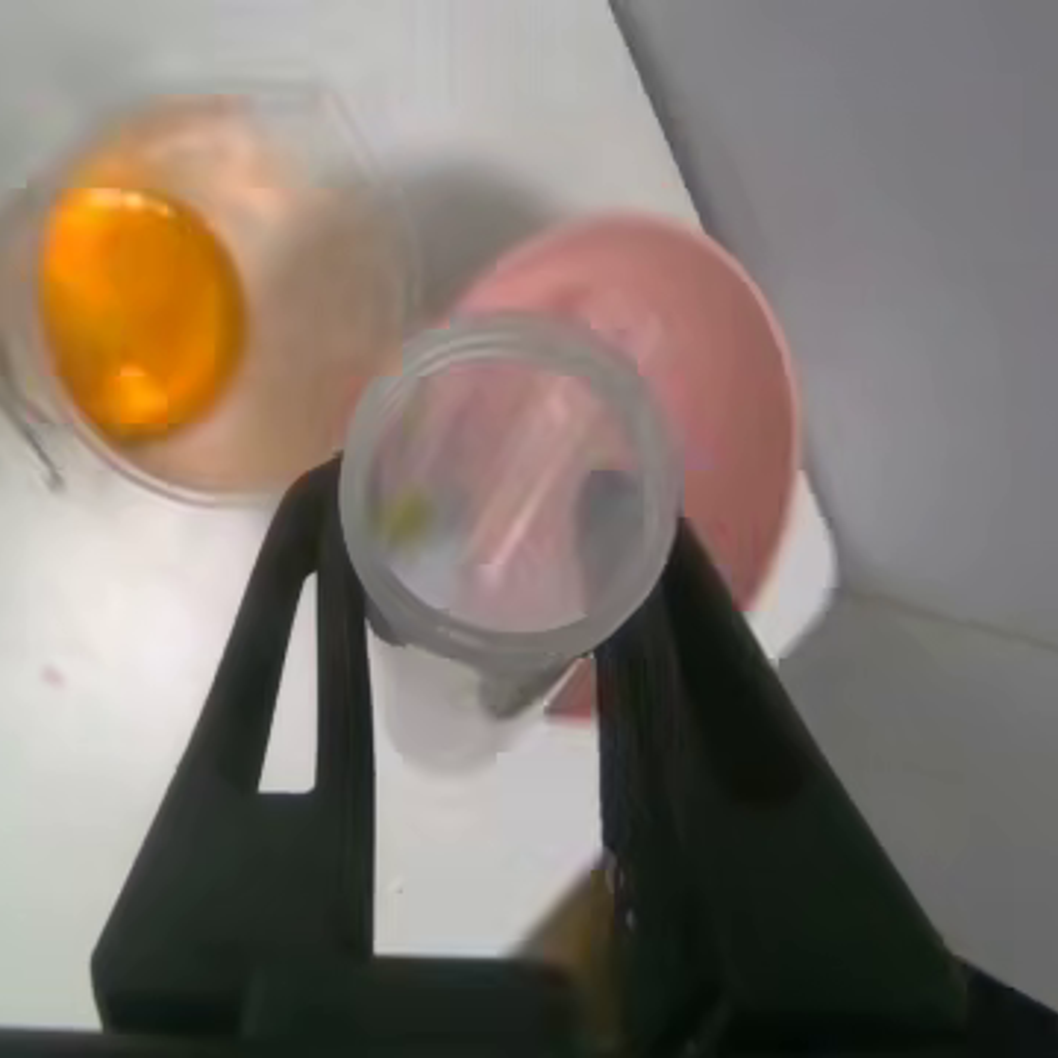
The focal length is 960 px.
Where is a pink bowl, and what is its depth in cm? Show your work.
Location: (633, 277)
Edge pixels: (544, 234), (792, 489)
Span in pixels = √((792 − 544)² + (489 − 234)²) = 356 px
True span ≈ 11.4 cm
Depth = focal length × true span / span in pixels = 960 × 11.4 / 356 = 30.7 cm
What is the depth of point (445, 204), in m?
0.319
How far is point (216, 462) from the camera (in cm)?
29.6
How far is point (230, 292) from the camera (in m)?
0.287
